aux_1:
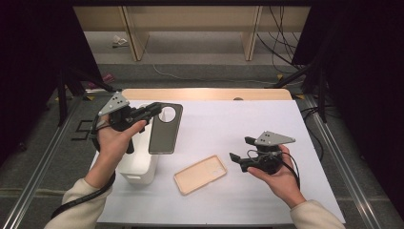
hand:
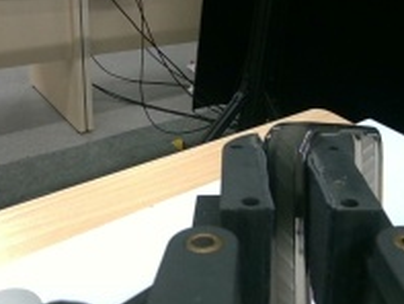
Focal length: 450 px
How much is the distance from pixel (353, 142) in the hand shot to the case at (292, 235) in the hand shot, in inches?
The distance of pixel (353, 142) in the hand shot from the case at (292, 235) in the hand shot is about 1.3 in.
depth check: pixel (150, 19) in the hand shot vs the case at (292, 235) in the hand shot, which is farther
Seen from the camera, of pixel (150, 19) in the hand shot and the case at (292, 235) in the hand shot the further one is pixel (150, 19) in the hand shot.
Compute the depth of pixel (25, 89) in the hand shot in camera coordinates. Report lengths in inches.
Pixel (25, 89) in the hand shot is at a depth of 84.3 in.
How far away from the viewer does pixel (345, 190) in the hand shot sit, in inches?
The distance between the camera and pixel (345, 190) in the hand shot comes out to 3.2 in.
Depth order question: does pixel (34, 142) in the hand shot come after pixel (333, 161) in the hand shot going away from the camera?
yes
